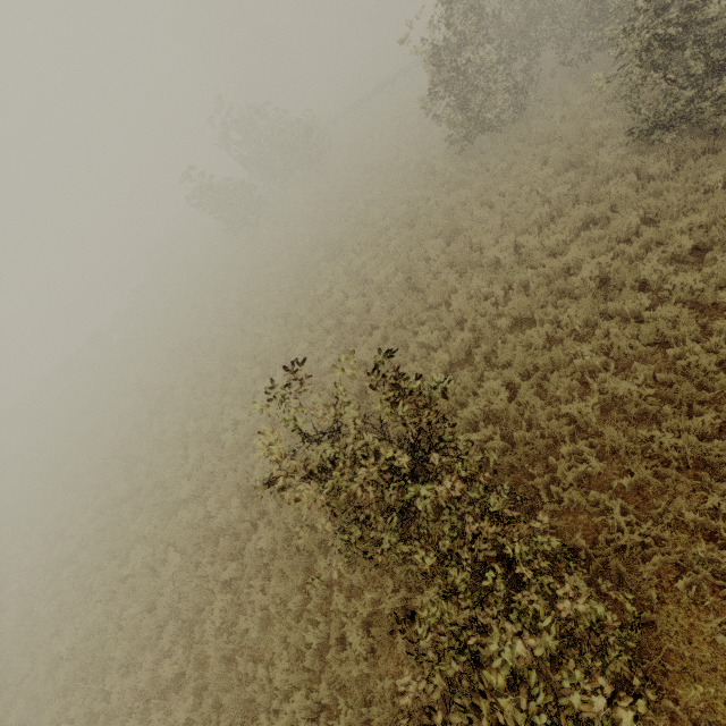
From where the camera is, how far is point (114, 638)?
9.80 meters

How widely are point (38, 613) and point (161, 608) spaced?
8.07 meters

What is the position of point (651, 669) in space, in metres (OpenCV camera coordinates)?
(3.70, 3.93, 4.65)

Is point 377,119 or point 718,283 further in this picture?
point 377,119

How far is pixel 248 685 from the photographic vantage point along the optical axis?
7.16m

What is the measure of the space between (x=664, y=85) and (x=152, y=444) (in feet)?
65.7

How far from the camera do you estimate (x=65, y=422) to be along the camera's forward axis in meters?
24.0

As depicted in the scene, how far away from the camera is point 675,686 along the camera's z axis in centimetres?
446

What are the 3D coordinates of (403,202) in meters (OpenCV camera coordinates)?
(1.85, -7.36, 16.64)

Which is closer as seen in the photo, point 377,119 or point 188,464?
point 188,464

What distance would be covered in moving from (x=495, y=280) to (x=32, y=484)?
26.6 m

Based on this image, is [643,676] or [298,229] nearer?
[643,676]

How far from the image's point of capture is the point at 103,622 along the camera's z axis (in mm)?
10602

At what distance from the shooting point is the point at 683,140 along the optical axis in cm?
892

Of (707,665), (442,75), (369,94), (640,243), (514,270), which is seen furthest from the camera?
(369,94)

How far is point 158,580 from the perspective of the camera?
10328mm

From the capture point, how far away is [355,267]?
1498 cm

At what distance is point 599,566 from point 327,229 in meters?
18.5

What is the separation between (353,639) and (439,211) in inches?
519

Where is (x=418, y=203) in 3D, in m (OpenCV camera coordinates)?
(2.32, -6.71, 15.28)

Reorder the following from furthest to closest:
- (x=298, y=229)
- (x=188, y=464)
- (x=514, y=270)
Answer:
(x=298, y=229) → (x=188, y=464) → (x=514, y=270)
